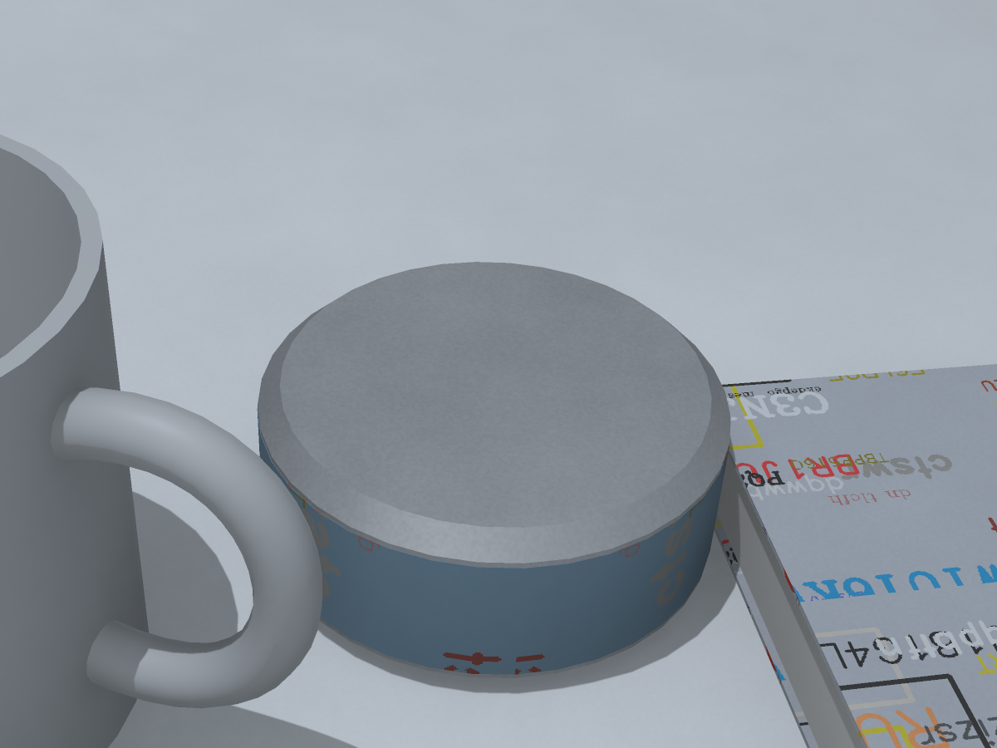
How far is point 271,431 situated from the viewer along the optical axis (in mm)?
270

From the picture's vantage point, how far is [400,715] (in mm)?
264

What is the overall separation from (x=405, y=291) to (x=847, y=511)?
9.2cm

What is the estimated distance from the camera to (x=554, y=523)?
0.25 meters

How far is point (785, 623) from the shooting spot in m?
0.27

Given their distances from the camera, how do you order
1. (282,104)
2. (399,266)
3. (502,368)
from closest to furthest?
1. (502,368)
2. (399,266)
3. (282,104)

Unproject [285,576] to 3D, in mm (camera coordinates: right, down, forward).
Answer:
(-29, 28, 215)

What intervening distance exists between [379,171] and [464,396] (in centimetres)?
14.3

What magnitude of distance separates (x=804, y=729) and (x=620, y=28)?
0.28 metres

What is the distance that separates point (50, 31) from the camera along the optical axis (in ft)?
1.51

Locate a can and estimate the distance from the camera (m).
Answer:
(497,465), 0.262 m

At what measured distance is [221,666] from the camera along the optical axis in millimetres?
232

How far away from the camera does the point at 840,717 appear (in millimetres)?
251

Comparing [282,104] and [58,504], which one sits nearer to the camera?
[58,504]

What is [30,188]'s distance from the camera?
0.803 ft

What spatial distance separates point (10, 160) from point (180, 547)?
0.272 ft

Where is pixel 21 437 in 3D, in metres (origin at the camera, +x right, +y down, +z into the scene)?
(-0.063, 0.008, 0.207)

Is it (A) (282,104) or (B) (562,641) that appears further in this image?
(A) (282,104)
